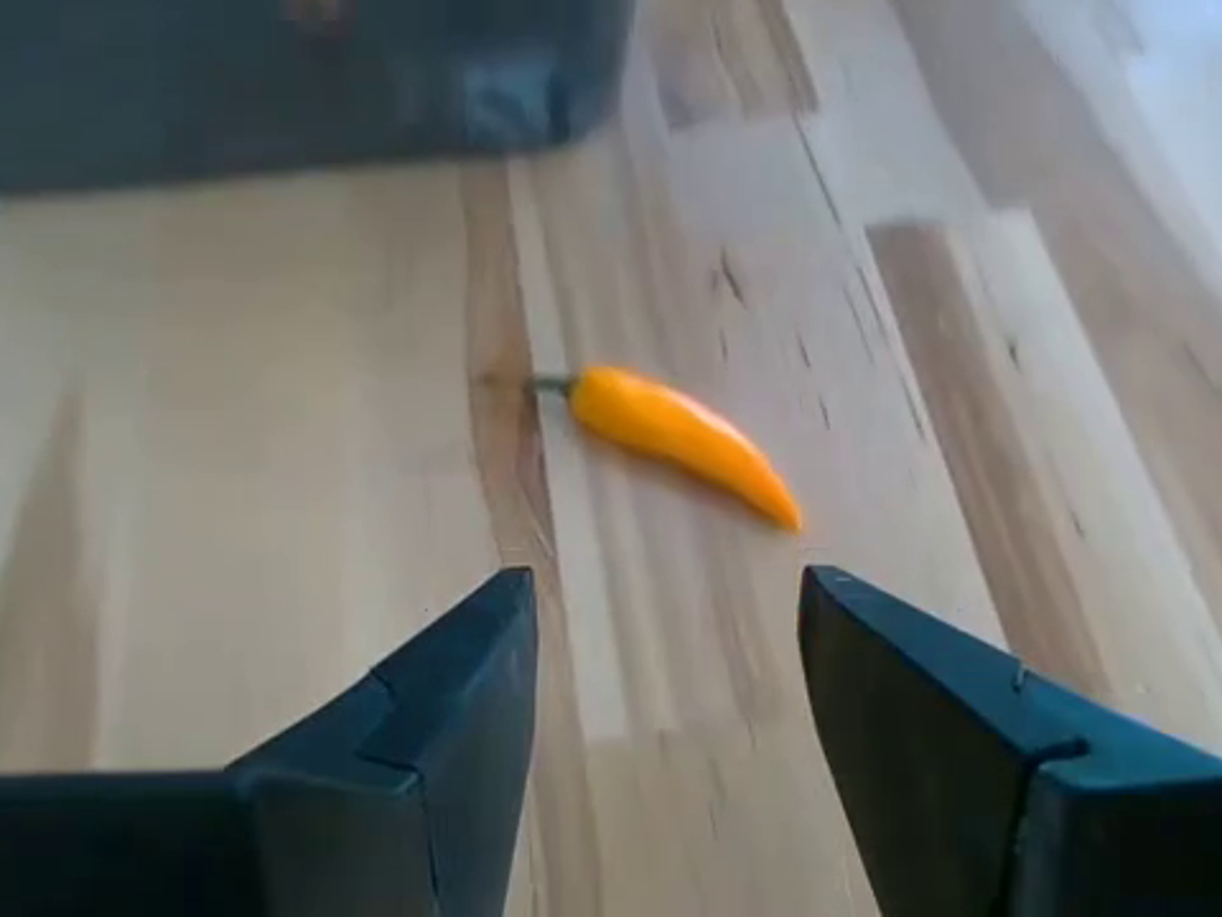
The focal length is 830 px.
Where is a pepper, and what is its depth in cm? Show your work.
Location: (627, 408)
Endpoints: (566, 377), (784, 486)
Apparent size = sqrt((784 - 566)^2 + (486 - 377)^2) = 244 px
Physical size ≈ 5.2 cm
Depth = focal length * physical size / apparent size = 830 * 5.2 / 244 = 17.7 cm
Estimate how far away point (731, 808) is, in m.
0.15
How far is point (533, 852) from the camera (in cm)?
14.9
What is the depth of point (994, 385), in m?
0.19
